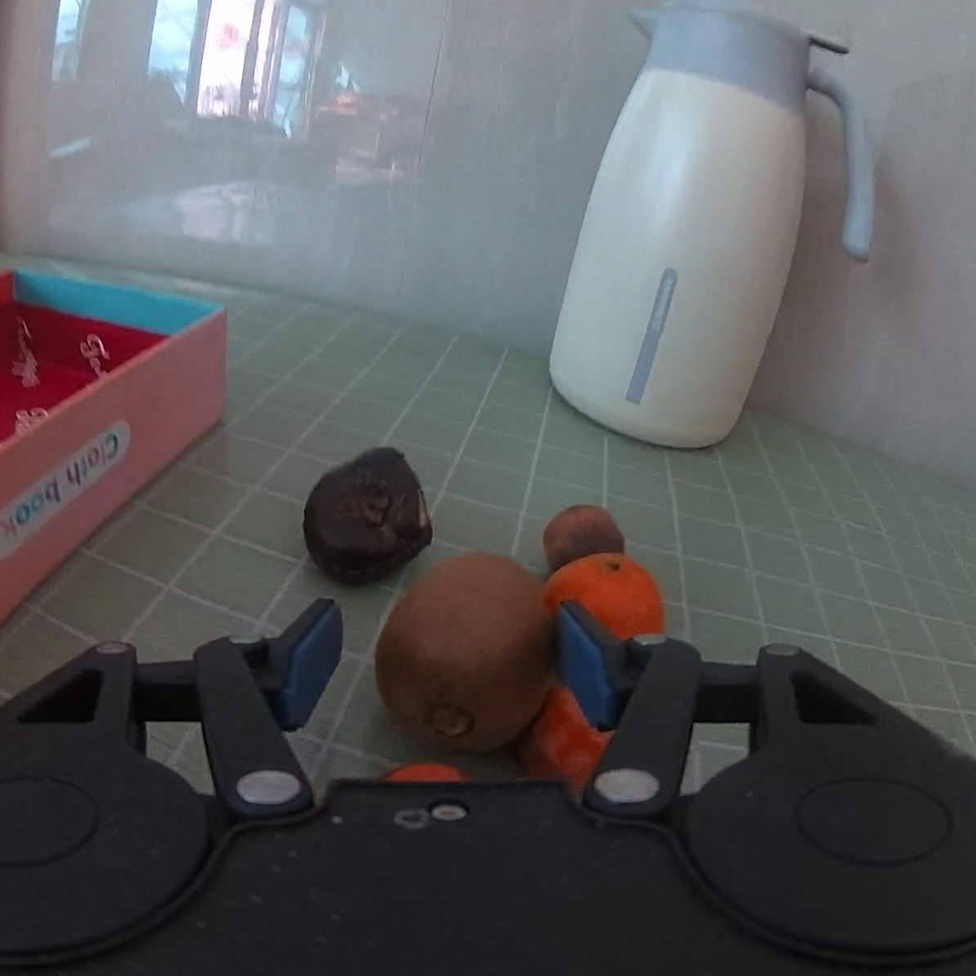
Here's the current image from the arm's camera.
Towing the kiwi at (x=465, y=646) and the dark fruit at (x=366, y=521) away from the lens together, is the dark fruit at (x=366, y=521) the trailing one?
no

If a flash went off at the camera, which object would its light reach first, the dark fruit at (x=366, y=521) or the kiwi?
the kiwi

